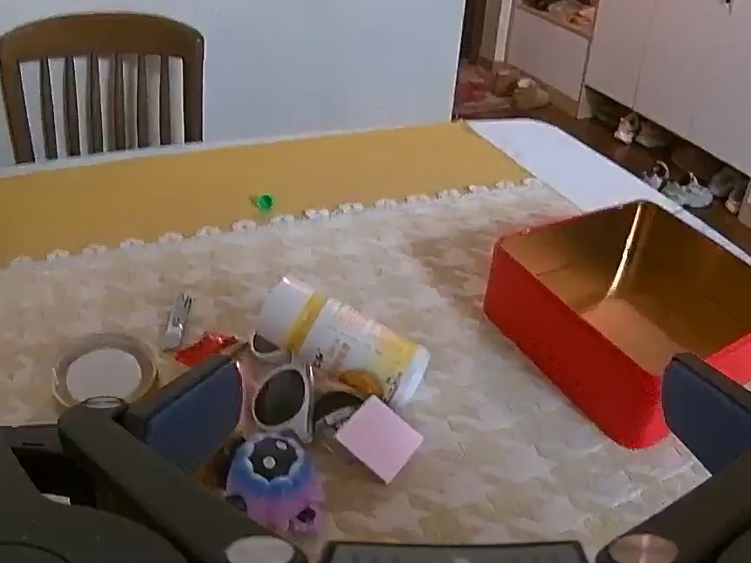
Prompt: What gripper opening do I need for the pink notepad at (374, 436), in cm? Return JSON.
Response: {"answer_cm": 4.2}

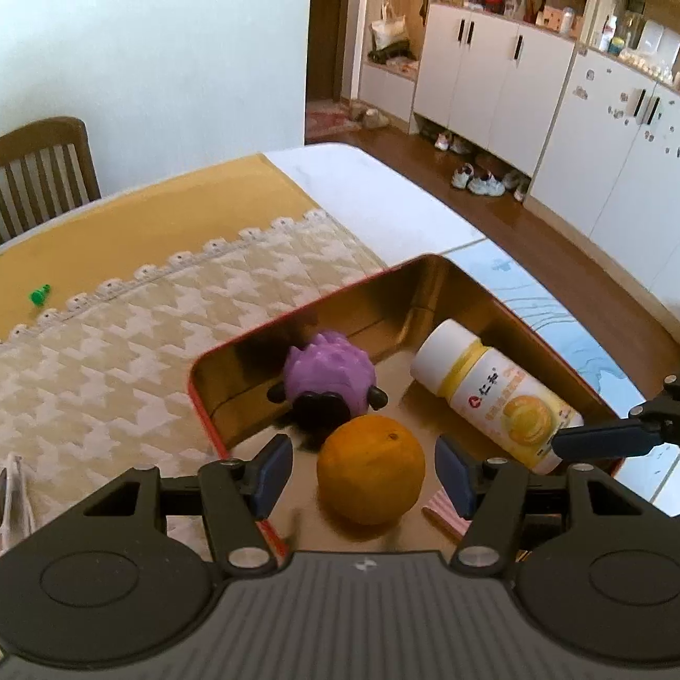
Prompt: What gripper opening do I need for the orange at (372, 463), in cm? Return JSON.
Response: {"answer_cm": 5.0}

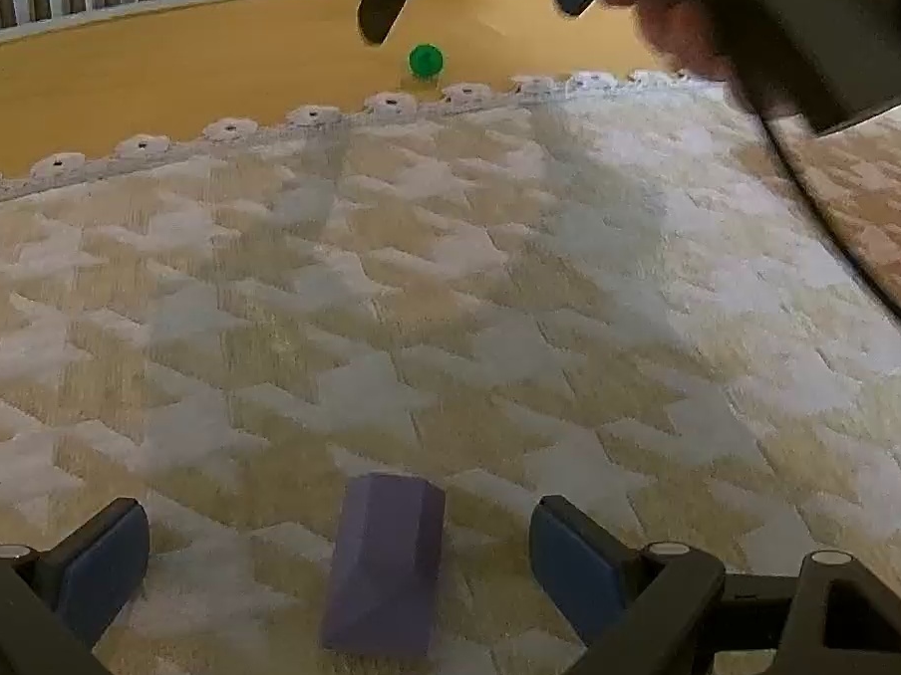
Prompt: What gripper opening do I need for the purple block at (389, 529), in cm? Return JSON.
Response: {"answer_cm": 2.1}

